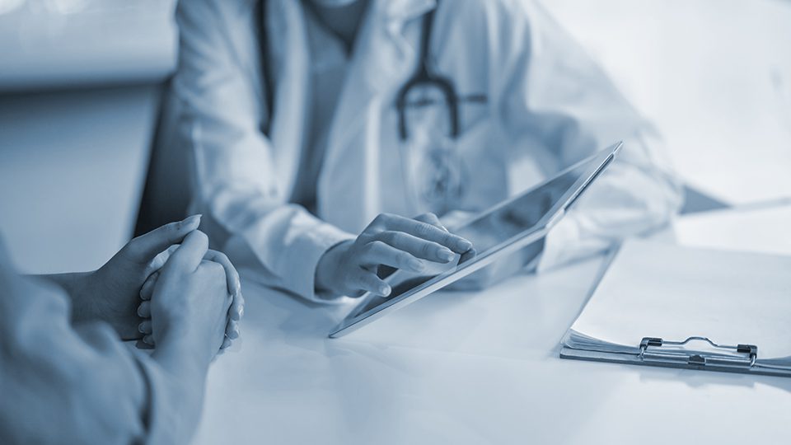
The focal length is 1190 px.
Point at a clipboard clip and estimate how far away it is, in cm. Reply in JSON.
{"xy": [697, 357], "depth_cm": 85.1}
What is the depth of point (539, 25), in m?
1.328
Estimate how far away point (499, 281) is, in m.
1.044
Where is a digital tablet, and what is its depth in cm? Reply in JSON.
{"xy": [488, 239], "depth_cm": 97.5}
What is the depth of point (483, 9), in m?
1.336
